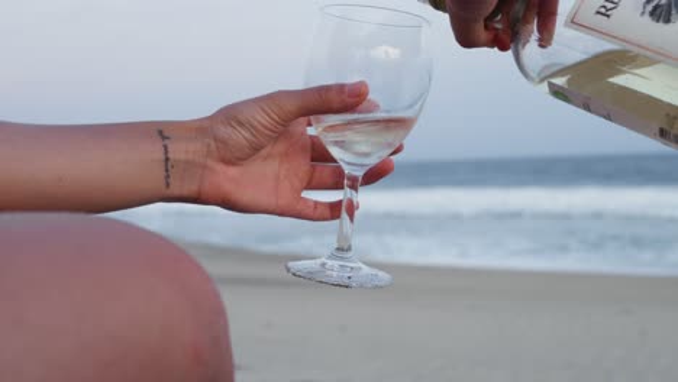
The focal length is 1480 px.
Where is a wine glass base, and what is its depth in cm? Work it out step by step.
Location: (339, 274)
Opposite edges: (287, 266), (391, 279)
Apparent size = sqrt((391 - 287)^2 + (279 - 266)^2) = 105 px
Real size: about 6.8 cm
Distance from the camera = focal length * real size / apparent size = 1480 * 6.8 / 105 = 95.8 cm
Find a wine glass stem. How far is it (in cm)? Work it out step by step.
Location: (348, 219)
Opposite edges: (344, 261), (352, 174)
Apparent size = sqrt((352 - 344)^2 + (261 - 174)^2) = 87 px
Real size: about 5.9 cm
Distance from the camera = focal length * real size / apparent size = 1480 * 5.9 / 87 = 100.4 cm
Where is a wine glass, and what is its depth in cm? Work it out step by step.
Location: (368, 123)
Opposite edges: (339, 285), (380, 7)
Apparent size = sqrt((380 - 339)^2 + (285 - 7)^2) = 281 px
Real size: about 18.1 cm
Distance from the camera = focal length * real size / apparent size = 1480 * 18.1 / 281 = 95.3 cm
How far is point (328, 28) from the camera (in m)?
0.96
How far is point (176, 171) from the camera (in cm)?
94.0
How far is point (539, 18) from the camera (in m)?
1.05
